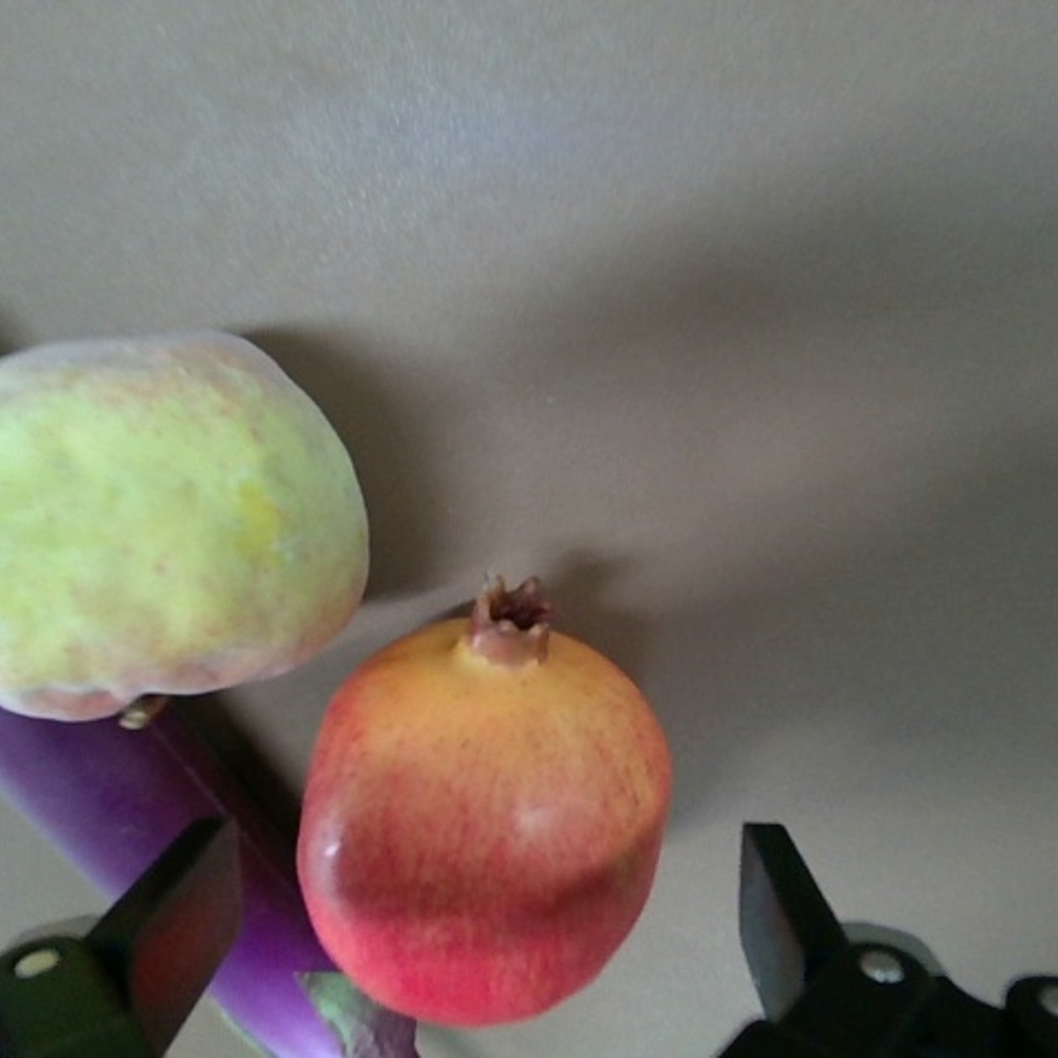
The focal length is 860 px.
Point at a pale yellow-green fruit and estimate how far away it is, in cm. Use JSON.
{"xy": [124, 519], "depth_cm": 13.2}
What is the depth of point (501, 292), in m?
0.174
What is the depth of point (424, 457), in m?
0.188
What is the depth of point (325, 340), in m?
0.182
